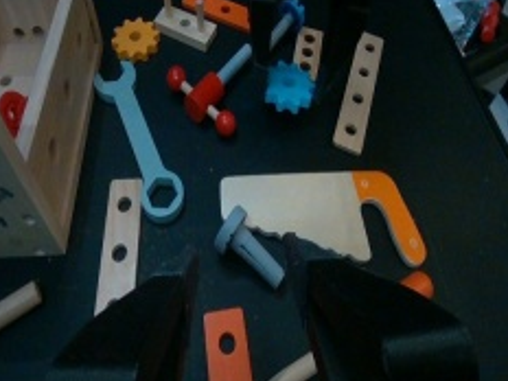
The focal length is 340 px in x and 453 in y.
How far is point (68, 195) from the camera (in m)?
0.294
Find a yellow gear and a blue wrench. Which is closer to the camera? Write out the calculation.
Yellow gear: at (134, 40), depth ≈ 40.2 cm
Blue wrench: at (121, 93), depth ≈ 35.9 cm
Compare the depths: 35.9 < 40.2
Closer to the camera: blue wrench
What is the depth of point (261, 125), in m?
0.360
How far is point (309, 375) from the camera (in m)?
0.243
